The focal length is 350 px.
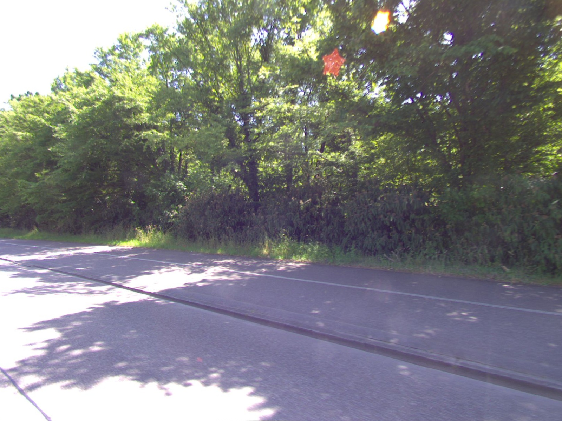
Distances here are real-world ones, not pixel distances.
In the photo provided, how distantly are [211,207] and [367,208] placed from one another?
26.1 ft

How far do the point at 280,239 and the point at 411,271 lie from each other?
6.48m

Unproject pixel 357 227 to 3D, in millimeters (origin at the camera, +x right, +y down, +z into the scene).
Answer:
(2443, 546, 11467)

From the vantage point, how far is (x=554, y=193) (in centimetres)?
737

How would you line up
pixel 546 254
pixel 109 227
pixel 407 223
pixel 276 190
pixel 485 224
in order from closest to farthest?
pixel 546 254 → pixel 485 224 → pixel 407 223 → pixel 276 190 → pixel 109 227

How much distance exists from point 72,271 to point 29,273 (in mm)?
1165

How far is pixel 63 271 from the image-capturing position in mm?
10169

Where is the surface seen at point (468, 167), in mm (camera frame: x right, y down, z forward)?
(5185, -1157, 10039)

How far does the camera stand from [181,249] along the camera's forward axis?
1407cm

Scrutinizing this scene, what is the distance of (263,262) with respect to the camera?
10.6 metres

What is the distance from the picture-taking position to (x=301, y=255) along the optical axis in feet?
37.0

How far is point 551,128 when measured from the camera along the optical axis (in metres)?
10.2

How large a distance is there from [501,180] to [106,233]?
2250cm

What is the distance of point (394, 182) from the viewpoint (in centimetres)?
1361

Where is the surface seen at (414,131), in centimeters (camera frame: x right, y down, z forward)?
(367, -213, 992)

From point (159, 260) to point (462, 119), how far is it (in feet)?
34.2

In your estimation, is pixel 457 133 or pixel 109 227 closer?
pixel 457 133

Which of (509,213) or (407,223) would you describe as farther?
(407,223)

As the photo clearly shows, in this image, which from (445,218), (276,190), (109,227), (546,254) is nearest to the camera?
(546,254)

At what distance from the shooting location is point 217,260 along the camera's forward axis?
1121cm

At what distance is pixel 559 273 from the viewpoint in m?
7.36

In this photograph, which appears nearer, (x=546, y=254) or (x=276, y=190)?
(x=546, y=254)

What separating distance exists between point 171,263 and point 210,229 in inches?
157
